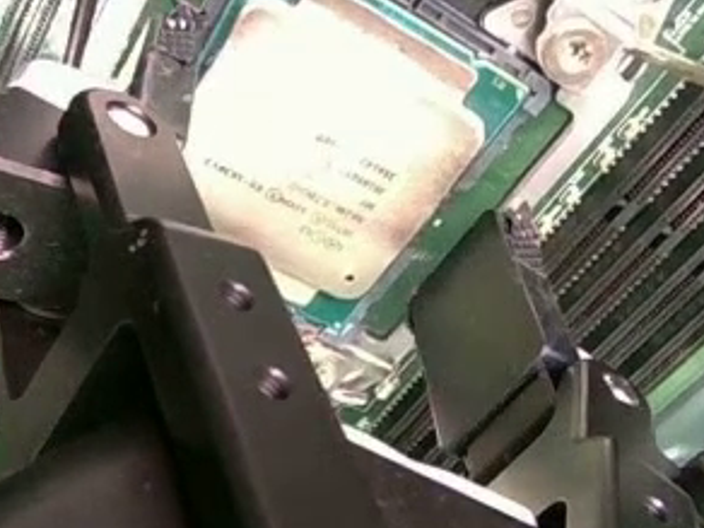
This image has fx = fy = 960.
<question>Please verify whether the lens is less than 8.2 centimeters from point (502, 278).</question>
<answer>no</answer>
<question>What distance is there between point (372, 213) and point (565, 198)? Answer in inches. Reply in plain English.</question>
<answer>The distance of point (372, 213) from point (565, 198) is about 1.3 inches.</answer>
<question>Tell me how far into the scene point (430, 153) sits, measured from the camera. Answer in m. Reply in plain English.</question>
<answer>Point (430, 153) has a depth from the camera of 0.151 meters.</answer>
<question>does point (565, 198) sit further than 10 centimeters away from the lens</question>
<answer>yes</answer>
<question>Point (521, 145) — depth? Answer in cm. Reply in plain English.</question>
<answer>Point (521, 145) has a depth from the camera of 15.8 centimeters.</answer>
